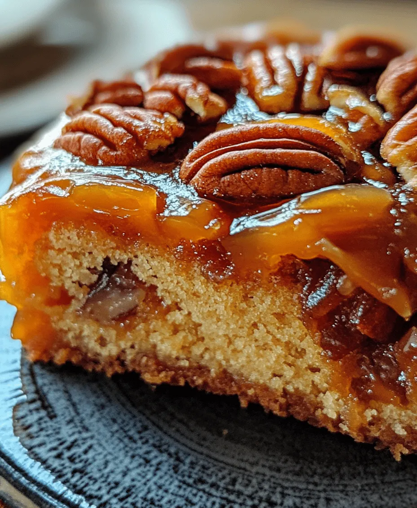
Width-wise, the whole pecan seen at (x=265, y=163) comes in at 0.6 in.
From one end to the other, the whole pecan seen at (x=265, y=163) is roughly 1.2 in.
